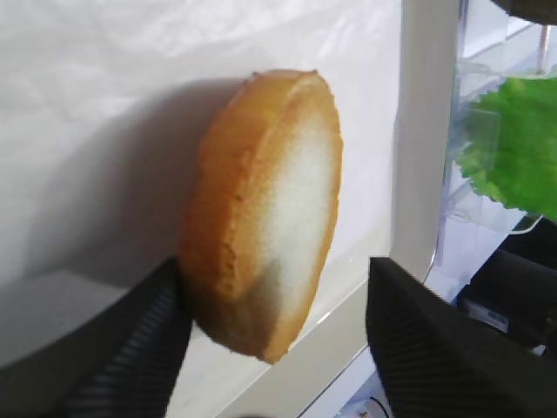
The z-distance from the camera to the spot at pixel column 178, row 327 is 105 mm.
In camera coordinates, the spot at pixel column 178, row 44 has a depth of 128 mm.
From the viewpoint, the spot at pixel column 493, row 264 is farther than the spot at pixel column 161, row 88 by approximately 346 mm.
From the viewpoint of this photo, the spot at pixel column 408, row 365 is 89 mm away.
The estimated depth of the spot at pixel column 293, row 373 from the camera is 222 mm.
